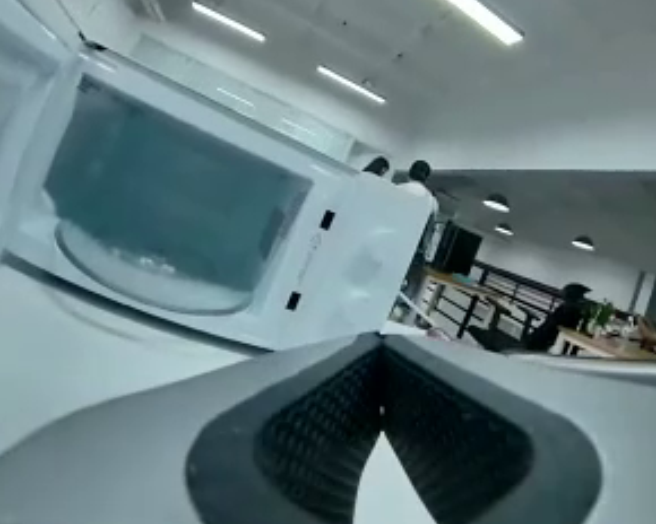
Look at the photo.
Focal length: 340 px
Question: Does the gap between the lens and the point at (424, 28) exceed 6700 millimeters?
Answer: No

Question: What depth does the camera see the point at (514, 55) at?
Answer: Approx. 312.6 centimeters

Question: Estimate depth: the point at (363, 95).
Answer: Approx. 533.2 centimeters

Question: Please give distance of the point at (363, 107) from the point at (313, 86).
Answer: Approx. 93.0 centimeters

